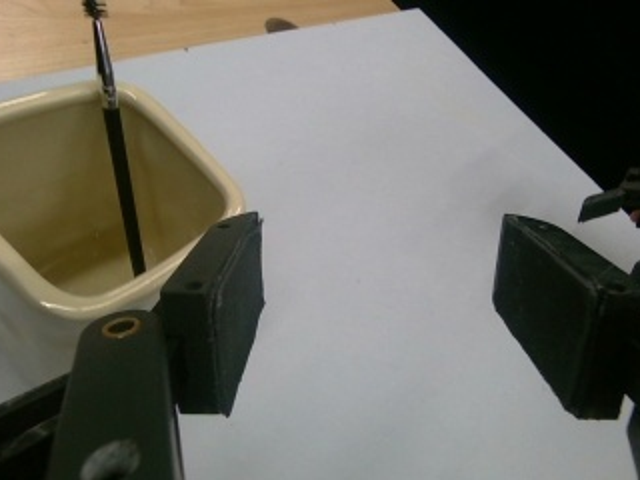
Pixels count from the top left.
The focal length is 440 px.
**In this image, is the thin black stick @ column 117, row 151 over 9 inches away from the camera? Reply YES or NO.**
NO.

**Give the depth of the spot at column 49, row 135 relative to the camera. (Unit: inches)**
6.5 inches.

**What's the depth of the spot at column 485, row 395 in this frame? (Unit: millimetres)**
308 millimetres.

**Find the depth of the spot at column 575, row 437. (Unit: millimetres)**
323 millimetres.

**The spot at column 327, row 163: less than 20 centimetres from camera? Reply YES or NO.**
NO.

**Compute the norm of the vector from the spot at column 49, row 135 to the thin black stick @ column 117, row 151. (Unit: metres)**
0.023 metres.

